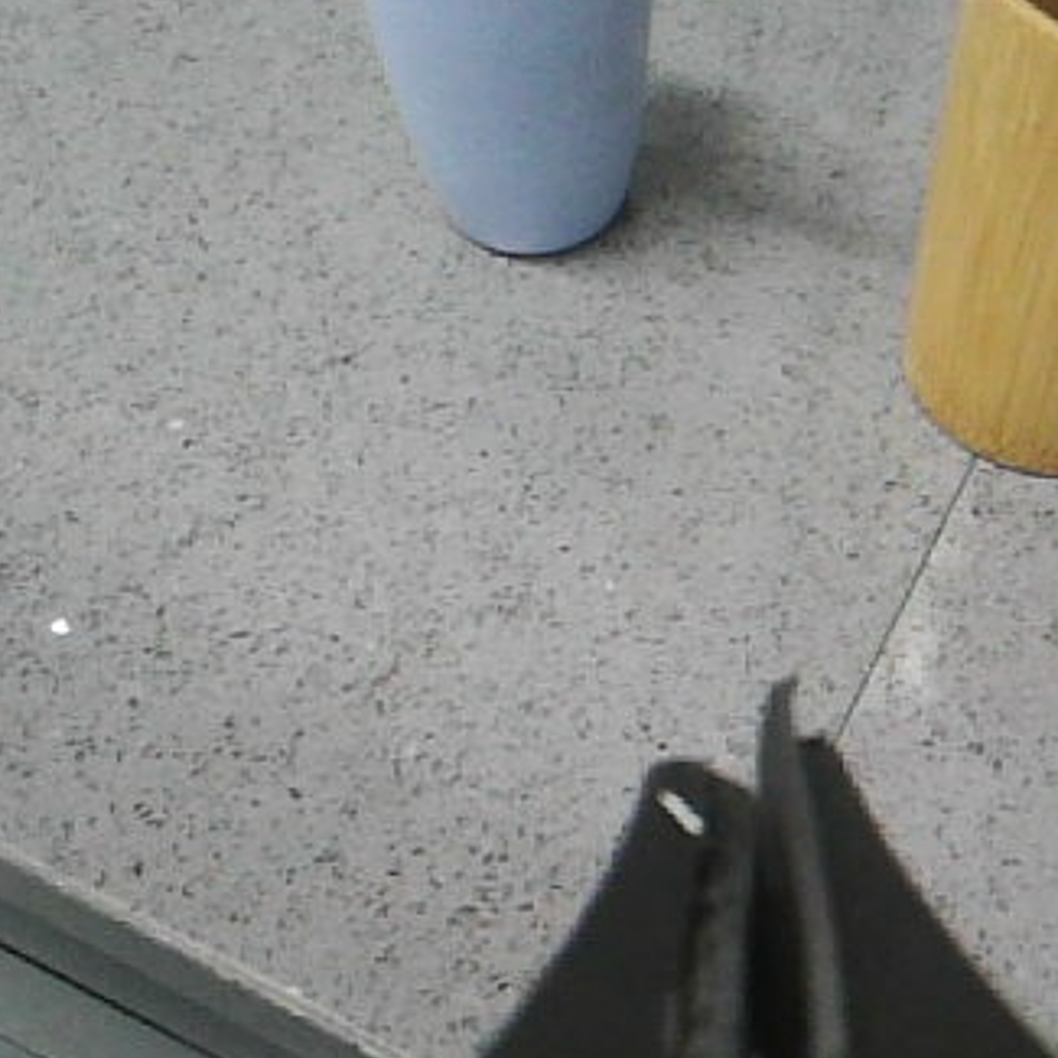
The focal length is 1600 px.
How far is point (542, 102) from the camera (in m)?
0.405
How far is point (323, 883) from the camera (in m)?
0.343
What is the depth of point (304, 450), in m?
0.417
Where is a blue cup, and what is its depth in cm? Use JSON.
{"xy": [509, 34], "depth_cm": 38.5}
